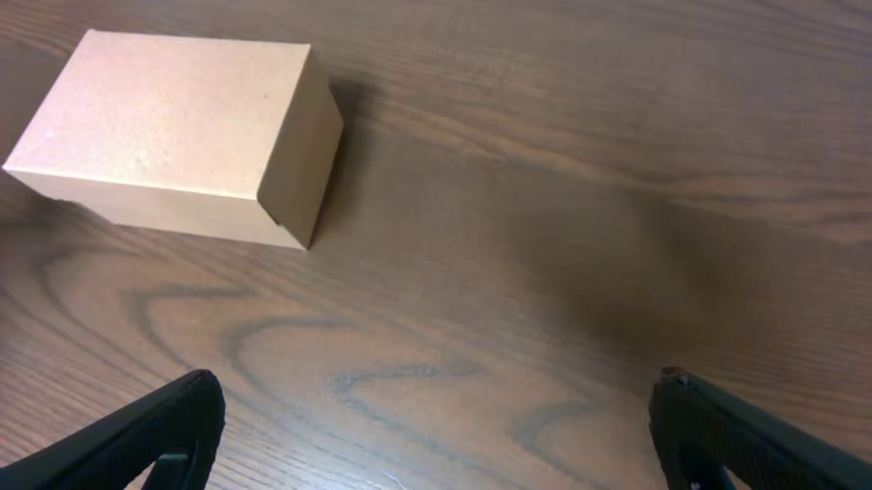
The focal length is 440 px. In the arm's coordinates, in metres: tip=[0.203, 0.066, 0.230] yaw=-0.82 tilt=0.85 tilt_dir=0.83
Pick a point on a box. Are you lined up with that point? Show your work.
Box: pixel (180, 136)
Going straight down, the gripper lands at: (462, 428)
Gap right in the image ≈ -0.186 m
Gap up in the image ≈ 0.182 m
Image right, in the arm's axes = (cos(yaw), sin(yaw)) = (cos(-0.82), sin(-0.82)) = (0.682, -0.731)
Image up, in the arm's axes = (-sin(yaw), cos(yaw)) = (0.731, 0.682)
Move = gap right * image right + gap up * image up = -0.186 * (0.682, -0.731) + 0.182 * (0.731, 0.682) = (0.006, 0.260) m
Goal = tip + move = (0.203, 0.066) + (0.006, 0.260) = (0.209, 0.326) m
Length of the move = sqrt(0.006^2 + 0.260^2) = 0.260 m
Lined up (within 0.02 m)? 0.260 >= 0.02, so no
